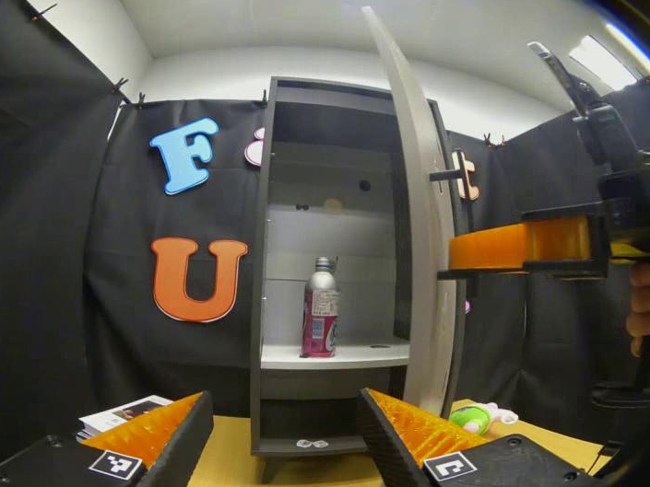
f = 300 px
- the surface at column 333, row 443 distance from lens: 421 millimeters
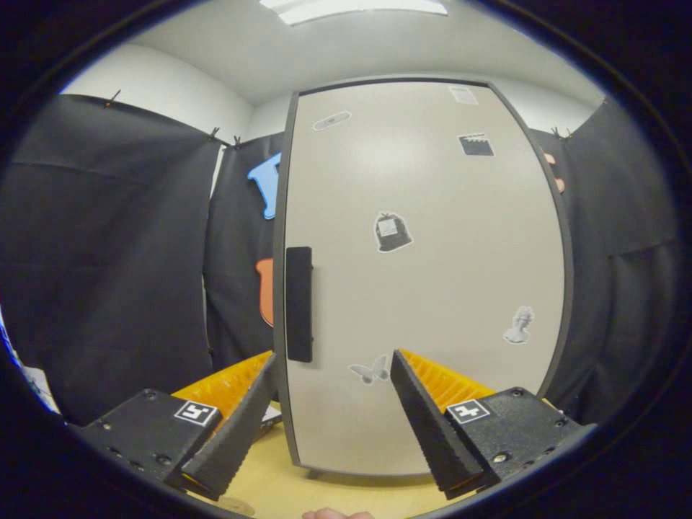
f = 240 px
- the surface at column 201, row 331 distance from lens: 857 millimeters
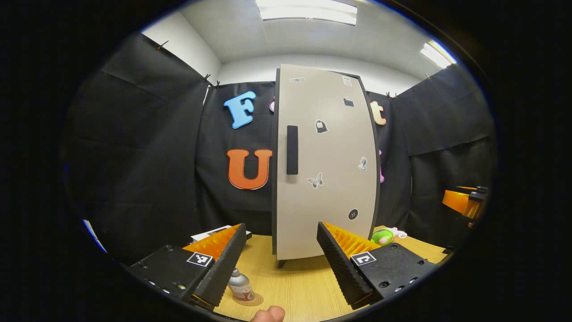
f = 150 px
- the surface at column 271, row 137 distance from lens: 959 millimeters
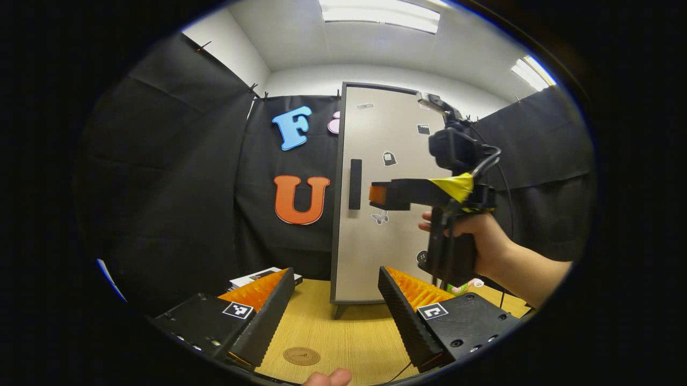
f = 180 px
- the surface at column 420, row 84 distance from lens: 1275 millimeters
